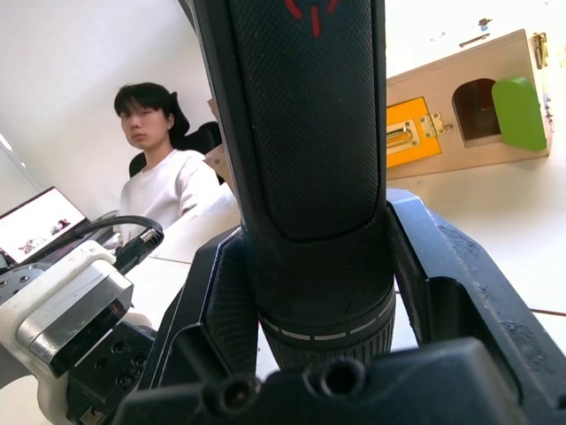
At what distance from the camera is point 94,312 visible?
5.62 inches

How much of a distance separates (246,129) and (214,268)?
30mm

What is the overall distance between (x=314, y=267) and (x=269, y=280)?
0.011m

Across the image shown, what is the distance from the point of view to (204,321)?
6.1 cm

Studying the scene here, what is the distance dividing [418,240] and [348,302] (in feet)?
0.073

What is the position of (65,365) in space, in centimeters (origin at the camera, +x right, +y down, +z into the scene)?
(-9.2, 6.5, 14.3)

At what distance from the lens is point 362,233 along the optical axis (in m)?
0.072

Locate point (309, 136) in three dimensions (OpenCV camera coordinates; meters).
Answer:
(0.004, -0.013, 0.061)

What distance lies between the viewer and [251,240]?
0.242 feet

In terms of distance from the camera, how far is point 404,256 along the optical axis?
66 millimetres

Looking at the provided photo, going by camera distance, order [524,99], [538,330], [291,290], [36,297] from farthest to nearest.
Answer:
1. [524,99]
2. [36,297]
3. [291,290]
4. [538,330]

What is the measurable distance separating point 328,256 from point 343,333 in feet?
0.072

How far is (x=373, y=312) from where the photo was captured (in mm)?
81

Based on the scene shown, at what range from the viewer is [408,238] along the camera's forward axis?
0.218 ft

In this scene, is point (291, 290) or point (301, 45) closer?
point (301, 45)

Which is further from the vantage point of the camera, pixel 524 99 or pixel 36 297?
pixel 524 99

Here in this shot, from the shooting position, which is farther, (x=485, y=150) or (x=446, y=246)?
(x=485, y=150)

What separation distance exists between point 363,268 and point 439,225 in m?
0.018

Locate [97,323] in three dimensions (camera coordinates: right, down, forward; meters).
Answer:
(-0.080, 0.048, 0.148)

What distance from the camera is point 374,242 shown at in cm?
7.4

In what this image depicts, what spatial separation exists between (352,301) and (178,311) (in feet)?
0.124

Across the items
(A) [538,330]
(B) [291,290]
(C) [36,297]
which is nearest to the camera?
(A) [538,330]

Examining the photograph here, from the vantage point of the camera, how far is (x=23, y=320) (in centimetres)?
13.6
